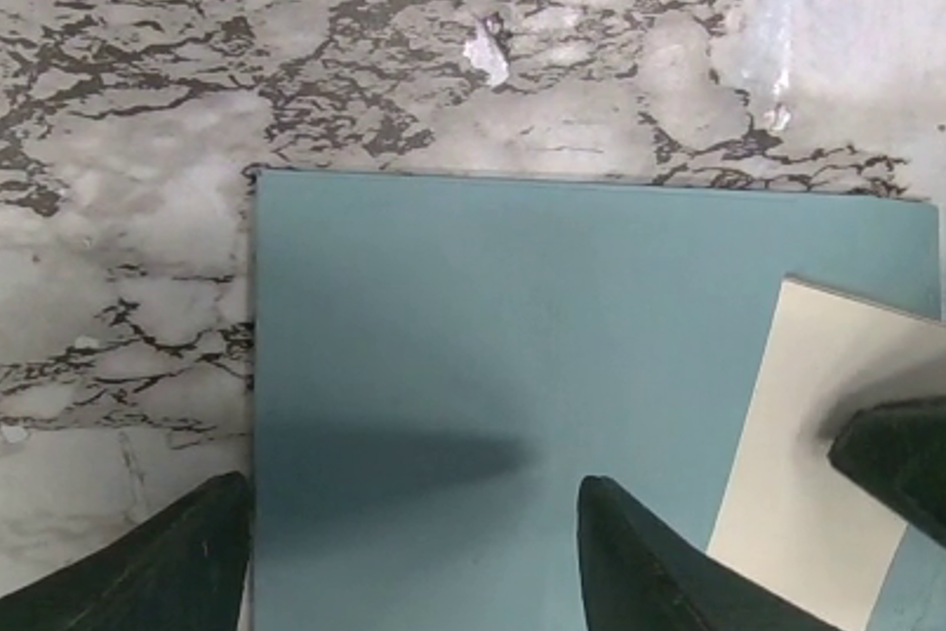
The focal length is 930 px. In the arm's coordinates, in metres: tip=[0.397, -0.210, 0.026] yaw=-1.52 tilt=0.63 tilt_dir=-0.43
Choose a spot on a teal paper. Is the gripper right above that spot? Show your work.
Teal paper: at (476, 347)
Spot straight below the gripper: (388, 468)
Gap right in the image ≈ 0.015 m
Gap up in the image ≈ 0.020 m
Image right, in the arm's axes = (cos(yaw), sin(yaw)) = (cos(-1.52), sin(-1.52)) = (0.051, -0.999)
Image up, in the arm's axes = (-sin(yaw), cos(yaw)) = (0.999, 0.051)
Move = gap right * image right + gap up * image up = 0.015 * (0.051, -0.999) + 0.020 * (0.999, 0.051) = (0.021, -0.014) m
Target = tip + move = (0.397, -0.210) + (0.021, -0.014) = (0.418, -0.224) m
Distance to move = sqrt(0.021^2 + (-0.014)^2) = 0.025 m
Lined up (within 0.02 m)? 0.025 >= 0.02, so no
